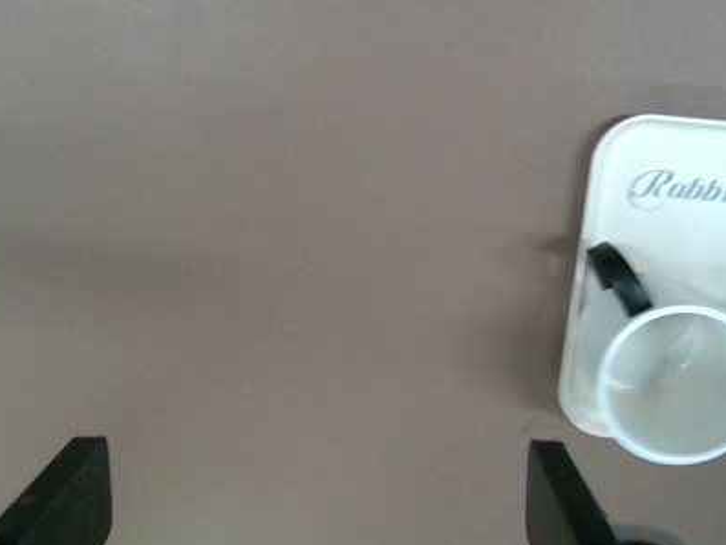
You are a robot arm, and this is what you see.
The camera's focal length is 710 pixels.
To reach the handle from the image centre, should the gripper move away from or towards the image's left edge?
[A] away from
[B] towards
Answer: [A]
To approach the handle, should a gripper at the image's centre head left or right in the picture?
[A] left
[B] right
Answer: [B]
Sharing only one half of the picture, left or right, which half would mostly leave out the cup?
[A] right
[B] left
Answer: [B]
